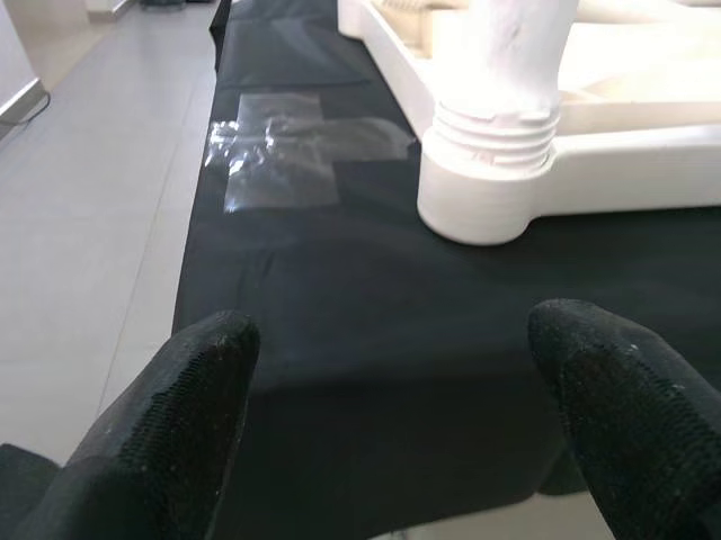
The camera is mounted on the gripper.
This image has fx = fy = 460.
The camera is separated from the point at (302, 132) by 30.8 cm.
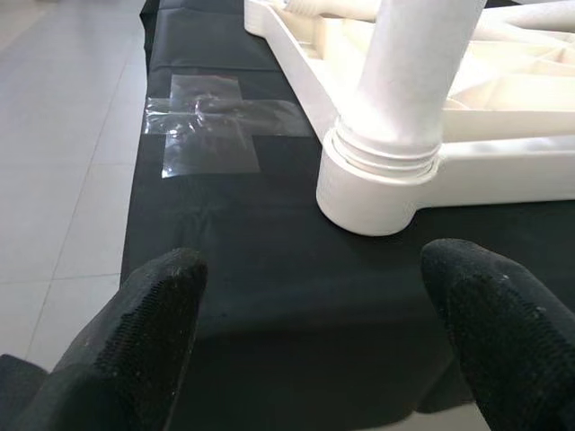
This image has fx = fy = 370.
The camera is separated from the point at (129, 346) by 6.3 cm.
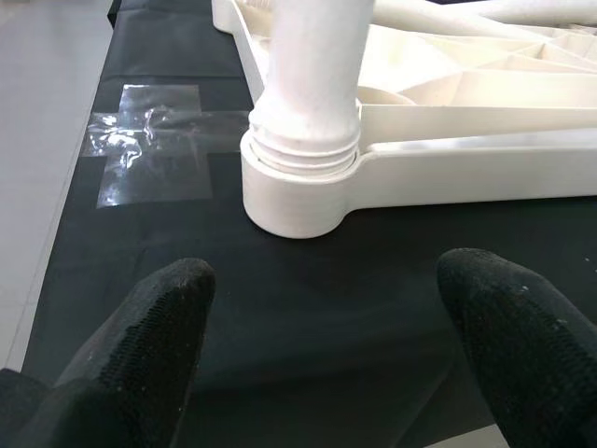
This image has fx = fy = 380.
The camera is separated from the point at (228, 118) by 29.9 cm.
